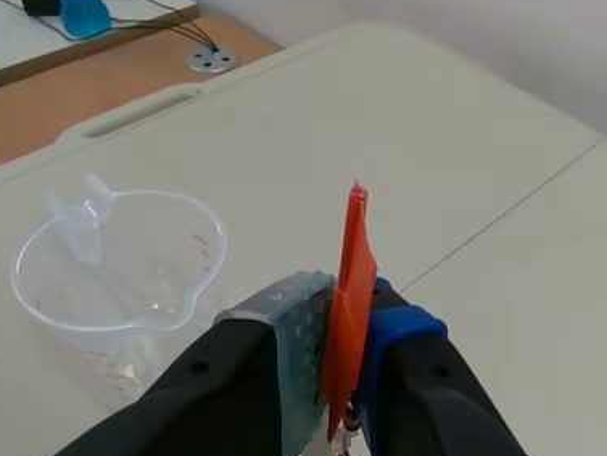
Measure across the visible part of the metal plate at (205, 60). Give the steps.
True size ≈ 7.5 cm
Opposite edges: (187, 60), (237, 60)
Size in the image = 237 - 187 = 50 px
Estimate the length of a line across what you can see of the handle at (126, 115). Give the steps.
True size ≈ 12.4 cm
Opposite edges: (59, 143), (197, 86)
Size in the image = sqrt((197 - 59)^2 + (143 - 86)^2) = 149 px
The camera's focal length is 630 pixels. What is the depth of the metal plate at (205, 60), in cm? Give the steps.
Depth = focal length * true size / size in the image = 630 * 7.5 / 50 = 94.5 cm
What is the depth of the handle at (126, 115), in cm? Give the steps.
Depth = focal length * true size / size in the image = 630 * 12.4 / 149 = 52.4 cm
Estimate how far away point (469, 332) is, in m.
0.39
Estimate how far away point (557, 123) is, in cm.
54.9
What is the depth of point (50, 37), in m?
0.94
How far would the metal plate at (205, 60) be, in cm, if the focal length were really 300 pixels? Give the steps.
Depth = focal length * true size / size in the image = 300 * 7.5 / 50 = 45.0 cm
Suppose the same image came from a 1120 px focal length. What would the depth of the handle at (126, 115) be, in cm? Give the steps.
Depth = focal length * true size / size in the image = 1120 * 12.4 / 149 = 93.2 cm
